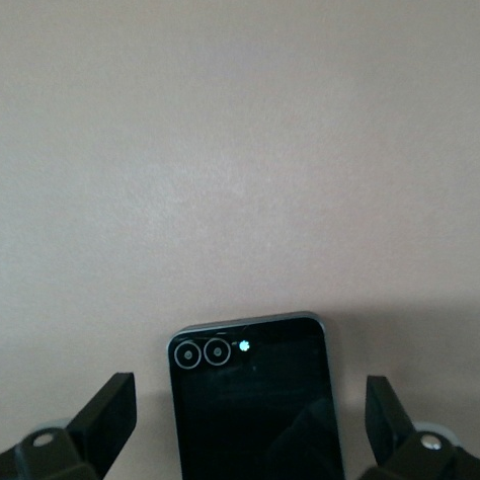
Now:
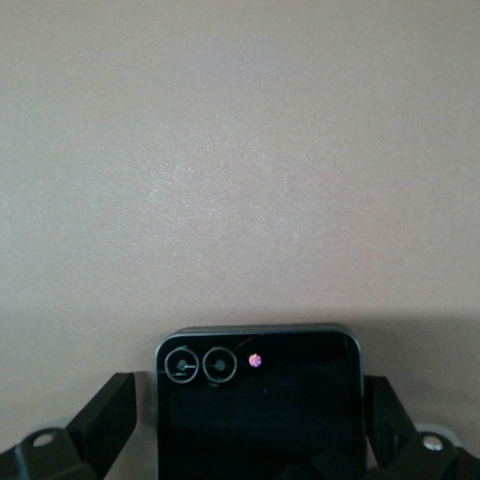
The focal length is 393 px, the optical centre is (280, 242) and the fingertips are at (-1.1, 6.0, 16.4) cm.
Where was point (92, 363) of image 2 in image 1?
[116, 361]
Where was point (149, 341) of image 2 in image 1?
[160, 340]
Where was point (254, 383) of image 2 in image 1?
[245, 363]
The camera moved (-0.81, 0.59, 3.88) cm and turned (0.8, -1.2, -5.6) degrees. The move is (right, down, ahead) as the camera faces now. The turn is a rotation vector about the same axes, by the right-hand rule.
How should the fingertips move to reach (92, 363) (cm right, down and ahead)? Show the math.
Same point in image 1: (116, 361)
Lens distortion: small
Corrected for the turn = (116, 361) rotated by (-0.8, 1.2, 5.6) degrees = (114, 350)
Shift in x = 114 - 92 = 22 px
Pixels from centre = 114 - 280 = -166 px
Depth = (focal length · move right - pixels from centre · move ahead) / shift = (393 · (-0.81) - (-166) · 3.88) / 22 = (-318.33 - (-644.08)) / 22 = 325.75 / 22 = 14.8 cm
Right of the camera = (x - centre x) · depth / focal length = (92 - 280) · 14.8 / 393 = -7.1 cm
Down from the camera = (y - centre y) · depth / focal length = (363 - 242) · 14.8 / 393 = 4.6 cm
From the fingertips = (right, down, depth) - fingertips = (-7.1, 4.6, 14.8) - (-1.1, 6.0, 16.4) = (-6.0, -1.4, -1.6) cm
If I closed now, would that point be between the fingertips? no
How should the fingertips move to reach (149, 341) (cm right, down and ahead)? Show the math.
Same point in image 1: (160, 340)
Lens distortion: small
Corrected for the turn = (160, 340) rotated by (-0.8, 1.2, 5.6) degrees = (159, 333)
Shift in x = 159 - 149 = 10 px
Pixels from centre = 159 - 280 = -121 px
Depth = (focal length · move right - pixels from centre · move ahead) / shift = (393 · (-0.81) - (-121) · 3.88) / 10 = (-318.33 - (-469.48)) / 10 = 151.15 / 10 = 15.1 cm
Right of the camera = (x - centre x) · depth / focal length = (149 - 280) · 15.1 / 393 = -5.0 cm
Down from the camera = (y - centre y) · depth / focal length = (341 - 242) · 15.1 / 393 = 3.8 cm
From the fingertips = (right, down, depth) - fingertips = (-5.0, 3.8, 15.1) - (-1.1, 6.0, 16.4) = (-3.9, -2.2, -1.3) cm
If I closed now, would that point be between the fingertips? no
